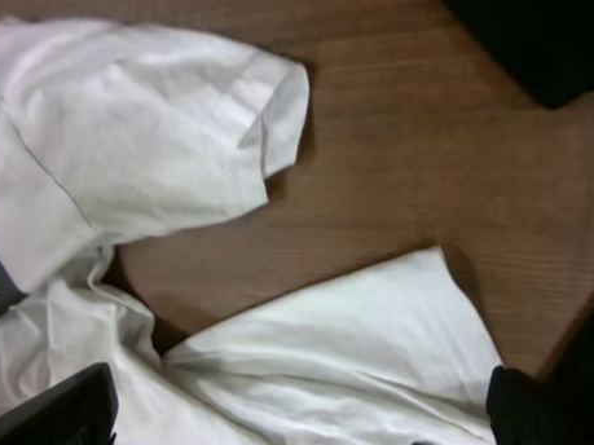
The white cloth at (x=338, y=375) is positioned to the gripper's right.
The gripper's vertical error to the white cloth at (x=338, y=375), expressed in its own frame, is 127 mm down.
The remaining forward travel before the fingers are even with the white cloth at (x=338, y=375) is 136 mm.
